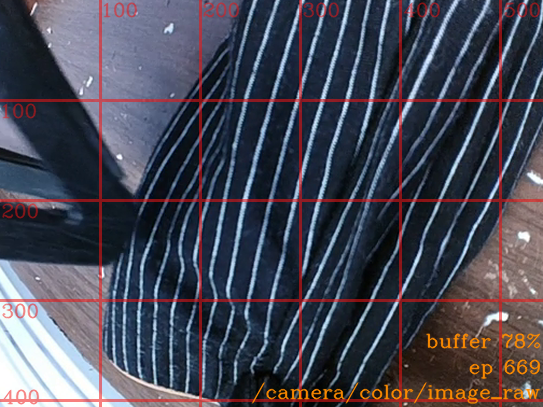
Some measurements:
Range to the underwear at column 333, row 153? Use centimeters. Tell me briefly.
8.7 cm, roughly.

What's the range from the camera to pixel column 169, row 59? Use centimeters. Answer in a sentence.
I'd say 12.3 cm.

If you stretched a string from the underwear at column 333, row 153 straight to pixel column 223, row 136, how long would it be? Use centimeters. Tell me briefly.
Best guess: 3.2 cm.

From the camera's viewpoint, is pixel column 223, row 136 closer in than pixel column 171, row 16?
Yes.

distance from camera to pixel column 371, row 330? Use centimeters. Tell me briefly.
Maybe 8.6 cm.

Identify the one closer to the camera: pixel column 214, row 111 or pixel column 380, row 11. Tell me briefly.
Pixel column 380, row 11, by the look of it.

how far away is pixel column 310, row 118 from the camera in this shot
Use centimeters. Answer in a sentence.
Its depth is about 8.8 cm.

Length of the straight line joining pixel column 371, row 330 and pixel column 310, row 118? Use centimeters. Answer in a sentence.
The distance is about 5.4 cm.

